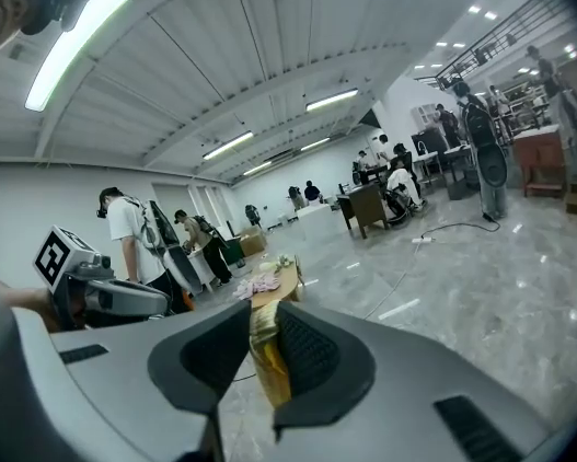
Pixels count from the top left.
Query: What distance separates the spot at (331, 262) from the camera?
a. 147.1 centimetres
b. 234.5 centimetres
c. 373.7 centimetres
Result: b
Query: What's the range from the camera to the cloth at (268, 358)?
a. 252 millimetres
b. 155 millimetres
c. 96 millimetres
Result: c
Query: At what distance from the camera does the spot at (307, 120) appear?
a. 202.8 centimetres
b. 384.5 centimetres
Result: b
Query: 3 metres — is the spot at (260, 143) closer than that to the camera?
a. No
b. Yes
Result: a
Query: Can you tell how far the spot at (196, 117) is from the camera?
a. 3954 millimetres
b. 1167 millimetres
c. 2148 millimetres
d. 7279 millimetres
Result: c
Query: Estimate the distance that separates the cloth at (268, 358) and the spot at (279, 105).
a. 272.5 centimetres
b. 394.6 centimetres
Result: b
